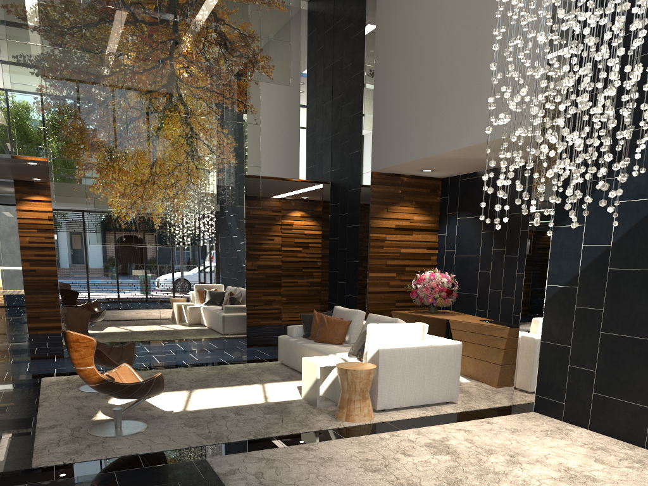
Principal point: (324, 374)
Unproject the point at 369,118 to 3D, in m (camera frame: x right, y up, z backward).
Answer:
(0.67, 3.79, -8.09)

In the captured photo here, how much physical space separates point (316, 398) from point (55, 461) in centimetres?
252

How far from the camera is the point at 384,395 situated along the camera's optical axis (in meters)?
5.46

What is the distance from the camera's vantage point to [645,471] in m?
4.07

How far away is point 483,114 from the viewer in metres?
5.98

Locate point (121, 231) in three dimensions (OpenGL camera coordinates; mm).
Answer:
(-2684, 1895, -7243)

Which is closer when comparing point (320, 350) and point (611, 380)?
point (611, 380)

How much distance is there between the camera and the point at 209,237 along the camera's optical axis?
28.4ft

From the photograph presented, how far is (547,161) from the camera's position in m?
5.26

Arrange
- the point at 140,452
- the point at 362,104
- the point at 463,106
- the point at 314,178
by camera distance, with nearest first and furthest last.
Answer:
the point at 140,452 < the point at 463,106 < the point at 362,104 < the point at 314,178

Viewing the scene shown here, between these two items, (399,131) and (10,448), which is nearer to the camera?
(10,448)

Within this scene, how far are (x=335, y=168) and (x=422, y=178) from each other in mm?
1530

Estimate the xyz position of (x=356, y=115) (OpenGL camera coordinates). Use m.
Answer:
(0.50, 3.99, -8.41)

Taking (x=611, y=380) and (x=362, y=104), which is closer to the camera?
(x=611, y=380)

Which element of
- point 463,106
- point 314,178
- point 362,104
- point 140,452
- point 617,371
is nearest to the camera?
point 140,452

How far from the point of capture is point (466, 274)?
27.4ft

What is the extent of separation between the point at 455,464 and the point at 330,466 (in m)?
0.95

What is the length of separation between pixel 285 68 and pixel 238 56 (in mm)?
687

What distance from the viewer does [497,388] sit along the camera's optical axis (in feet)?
21.7

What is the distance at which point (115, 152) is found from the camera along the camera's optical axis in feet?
23.1

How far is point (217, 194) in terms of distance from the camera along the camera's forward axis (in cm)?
768

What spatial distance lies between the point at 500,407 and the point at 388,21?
18.1ft

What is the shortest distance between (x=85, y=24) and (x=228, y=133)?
2047mm
